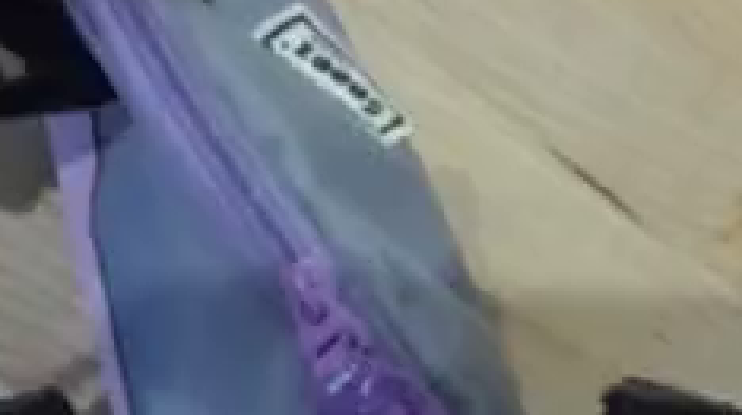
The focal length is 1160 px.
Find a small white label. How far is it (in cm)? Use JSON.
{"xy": [293, 33], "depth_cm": 24.3}
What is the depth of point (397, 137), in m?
0.254
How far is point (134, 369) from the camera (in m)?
0.255
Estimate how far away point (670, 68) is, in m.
0.314
